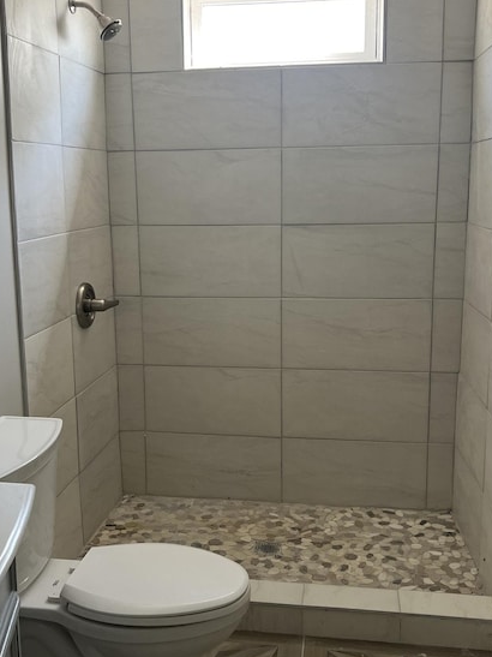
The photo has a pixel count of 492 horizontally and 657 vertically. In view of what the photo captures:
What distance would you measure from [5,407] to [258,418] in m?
1.23

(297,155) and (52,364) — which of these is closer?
(52,364)

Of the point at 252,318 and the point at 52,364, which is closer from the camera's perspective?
the point at 52,364

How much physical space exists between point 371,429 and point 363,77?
1346 millimetres

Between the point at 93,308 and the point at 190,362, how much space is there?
0.53 meters

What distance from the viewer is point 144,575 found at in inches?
74.2

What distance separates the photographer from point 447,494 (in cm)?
311

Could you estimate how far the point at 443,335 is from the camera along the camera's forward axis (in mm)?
2975

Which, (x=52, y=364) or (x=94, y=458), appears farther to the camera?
(x=94, y=458)

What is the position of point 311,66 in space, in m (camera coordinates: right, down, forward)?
(0.24, -0.97, 2.84)

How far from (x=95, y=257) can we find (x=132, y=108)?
60cm

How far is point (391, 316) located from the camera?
299cm

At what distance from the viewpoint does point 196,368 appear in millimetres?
3134

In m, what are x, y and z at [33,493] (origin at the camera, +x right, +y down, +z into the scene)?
(-0.36, 0.28, 1.32)

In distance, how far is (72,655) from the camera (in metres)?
1.87

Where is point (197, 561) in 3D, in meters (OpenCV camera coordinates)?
(-0.12, 0.59, 1.96)

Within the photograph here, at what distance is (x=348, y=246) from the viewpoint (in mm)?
2952

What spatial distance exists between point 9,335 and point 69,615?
2.60 ft

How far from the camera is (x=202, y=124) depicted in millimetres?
2924

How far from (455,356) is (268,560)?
41.1 inches

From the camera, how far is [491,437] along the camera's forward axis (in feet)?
7.99
